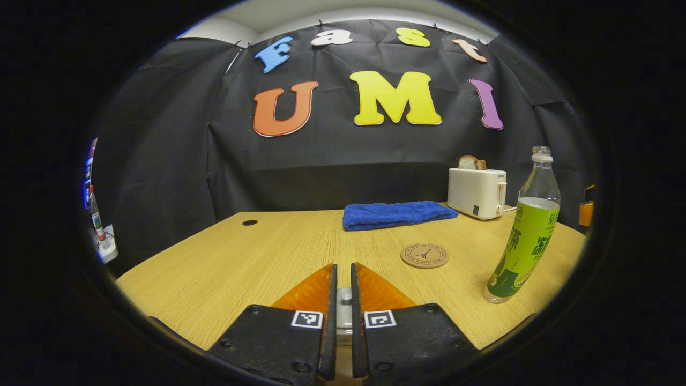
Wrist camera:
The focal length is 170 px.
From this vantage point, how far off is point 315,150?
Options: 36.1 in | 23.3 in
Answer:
23.3 in
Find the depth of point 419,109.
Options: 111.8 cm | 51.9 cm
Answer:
51.9 cm
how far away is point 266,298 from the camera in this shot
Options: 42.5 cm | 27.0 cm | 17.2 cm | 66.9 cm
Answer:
17.2 cm
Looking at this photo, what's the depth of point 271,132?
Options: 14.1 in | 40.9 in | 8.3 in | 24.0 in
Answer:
24.0 in
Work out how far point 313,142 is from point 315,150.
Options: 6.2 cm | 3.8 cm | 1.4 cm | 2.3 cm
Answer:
3.8 cm
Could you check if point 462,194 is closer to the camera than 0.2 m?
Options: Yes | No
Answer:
No
